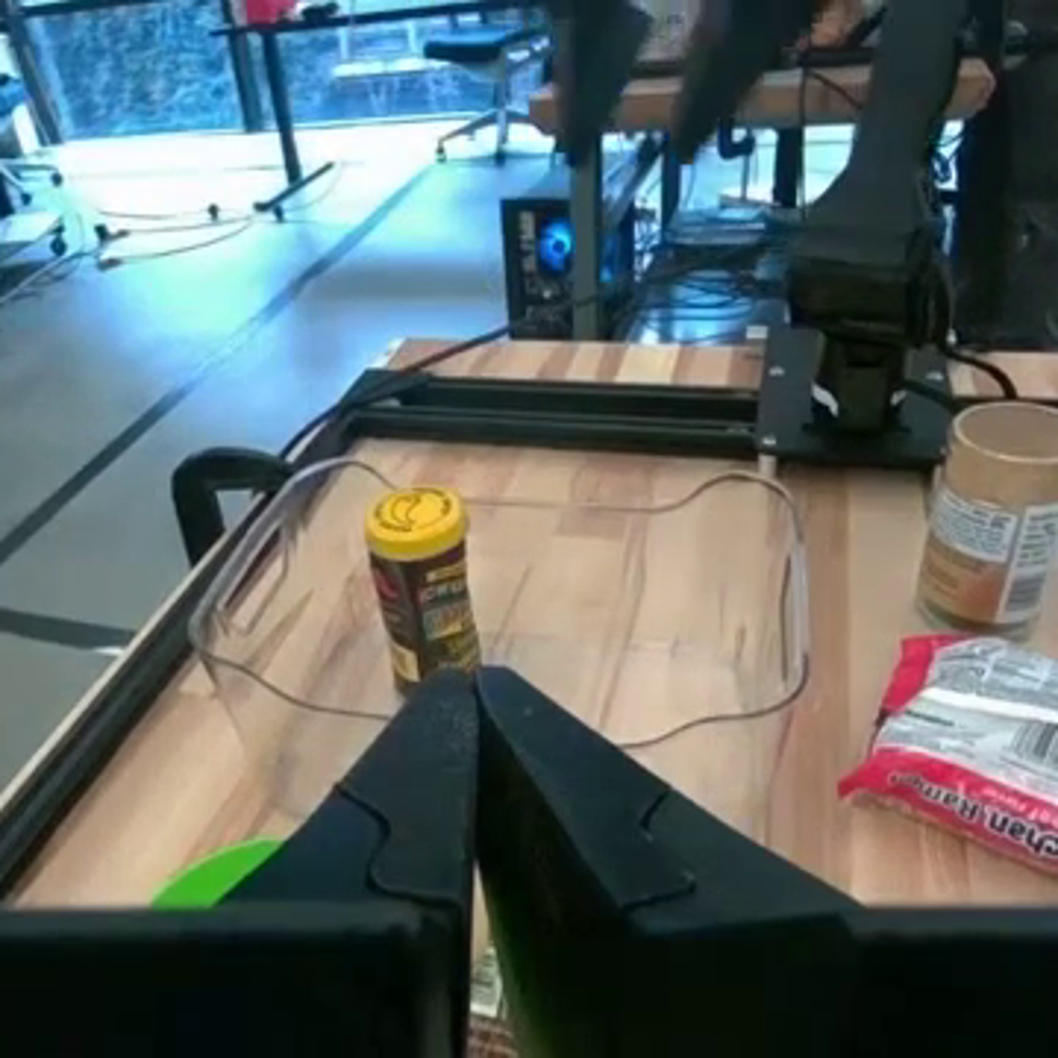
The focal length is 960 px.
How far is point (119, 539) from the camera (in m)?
2.370
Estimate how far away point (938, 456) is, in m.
0.599
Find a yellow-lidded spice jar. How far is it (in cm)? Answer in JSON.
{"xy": [418, 518], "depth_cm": 45.3}
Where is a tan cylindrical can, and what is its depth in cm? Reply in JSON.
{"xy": [1006, 501], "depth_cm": 44.1}
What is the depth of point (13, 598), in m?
2.226
